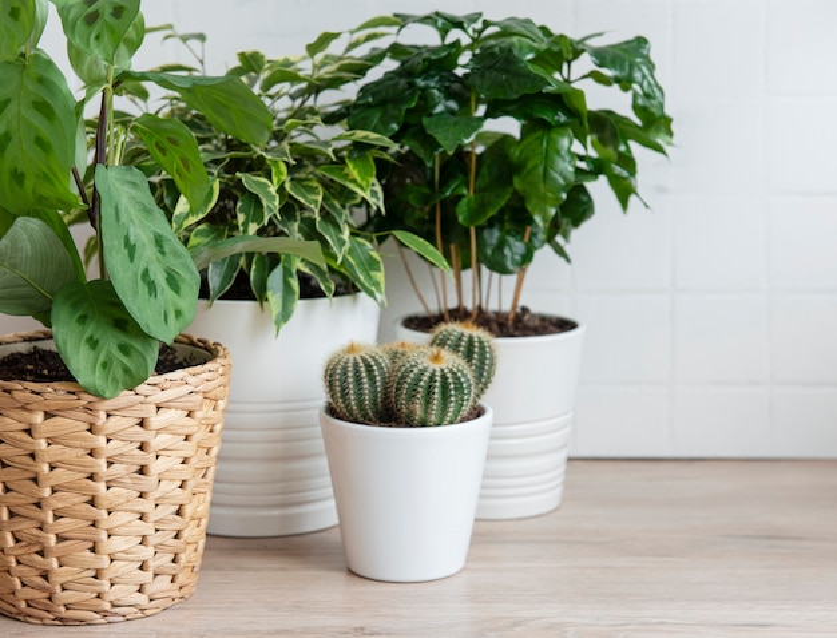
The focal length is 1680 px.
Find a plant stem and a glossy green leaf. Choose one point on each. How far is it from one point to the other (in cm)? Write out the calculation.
Plant stem: pixel (473, 230), depth ≈ 104.4 cm
Glossy green leaf: pixel (145, 254), depth ≈ 84.9 cm
Difference in the image plane ≈ 17.5 cm
Depth difference = 104.4 - 84.9 = 19.5 cm
Distance = √(difference in the image plane² + depth difference²) = √(17.5² + 19.5²) = 26.2 cm
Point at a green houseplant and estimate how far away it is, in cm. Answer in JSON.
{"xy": [280, 285], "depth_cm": 97.6}
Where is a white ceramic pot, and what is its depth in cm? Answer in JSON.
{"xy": [278, 412], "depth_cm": 101.0}
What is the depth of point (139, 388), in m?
0.868
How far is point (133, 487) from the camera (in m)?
0.881
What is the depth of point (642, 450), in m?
1.186
